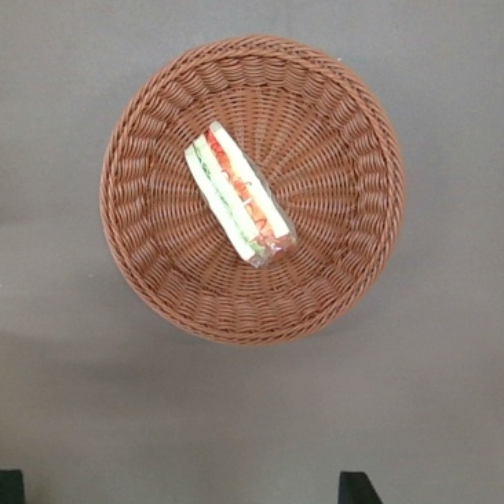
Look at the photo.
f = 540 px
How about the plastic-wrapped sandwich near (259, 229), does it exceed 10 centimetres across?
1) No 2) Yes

1) No

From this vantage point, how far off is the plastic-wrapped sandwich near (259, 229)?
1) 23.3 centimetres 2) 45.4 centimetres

2) 45.4 centimetres

